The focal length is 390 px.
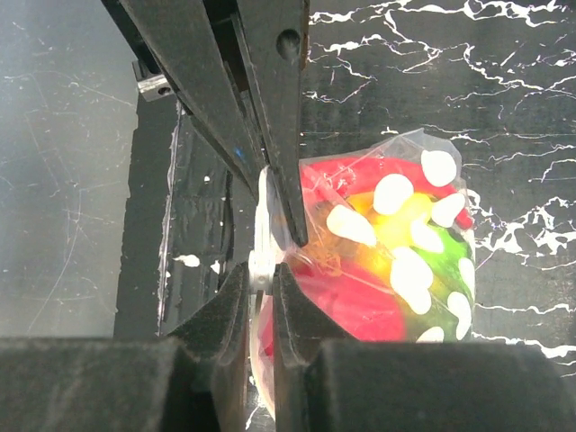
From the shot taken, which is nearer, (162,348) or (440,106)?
(162,348)

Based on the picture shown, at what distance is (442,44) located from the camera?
394 mm

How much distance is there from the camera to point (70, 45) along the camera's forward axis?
475 millimetres

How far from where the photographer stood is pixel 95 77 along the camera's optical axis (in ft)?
1.52

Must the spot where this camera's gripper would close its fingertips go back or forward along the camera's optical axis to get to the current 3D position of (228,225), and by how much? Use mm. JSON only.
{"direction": "forward", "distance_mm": 269}

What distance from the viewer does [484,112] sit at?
0.38m

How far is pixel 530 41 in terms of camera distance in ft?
1.24

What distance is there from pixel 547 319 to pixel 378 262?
25.9cm

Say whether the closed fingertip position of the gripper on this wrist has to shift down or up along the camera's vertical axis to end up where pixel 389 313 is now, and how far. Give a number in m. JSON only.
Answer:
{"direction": "down", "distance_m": 0.023}

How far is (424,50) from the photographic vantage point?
39.6 centimetres

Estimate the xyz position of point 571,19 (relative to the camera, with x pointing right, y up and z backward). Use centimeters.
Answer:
(26.2, 18.2, -37.5)

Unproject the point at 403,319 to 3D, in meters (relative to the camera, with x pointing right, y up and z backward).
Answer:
(0.053, -0.048, -0.181)

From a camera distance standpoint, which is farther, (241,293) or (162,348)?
(241,293)

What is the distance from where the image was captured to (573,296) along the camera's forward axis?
1.147 ft

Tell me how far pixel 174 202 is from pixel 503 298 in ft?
1.11

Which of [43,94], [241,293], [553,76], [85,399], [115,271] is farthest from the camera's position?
[43,94]

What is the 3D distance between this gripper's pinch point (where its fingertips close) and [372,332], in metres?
0.06

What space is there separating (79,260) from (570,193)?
506 mm

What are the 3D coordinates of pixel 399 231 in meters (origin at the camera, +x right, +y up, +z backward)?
(0.054, -0.008, -0.194)

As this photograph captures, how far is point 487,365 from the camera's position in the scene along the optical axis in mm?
34

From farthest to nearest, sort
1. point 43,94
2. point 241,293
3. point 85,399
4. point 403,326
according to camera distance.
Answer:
1. point 43,94
2. point 403,326
3. point 241,293
4. point 85,399

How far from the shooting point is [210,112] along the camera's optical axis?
128mm

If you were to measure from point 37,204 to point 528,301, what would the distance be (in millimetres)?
539

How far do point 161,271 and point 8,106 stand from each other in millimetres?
309

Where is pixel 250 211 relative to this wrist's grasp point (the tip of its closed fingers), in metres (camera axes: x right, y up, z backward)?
(-0.031, 0.026, -0.269)

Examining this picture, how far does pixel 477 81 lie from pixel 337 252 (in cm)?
29.6

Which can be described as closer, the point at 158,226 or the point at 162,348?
the point at 162,348
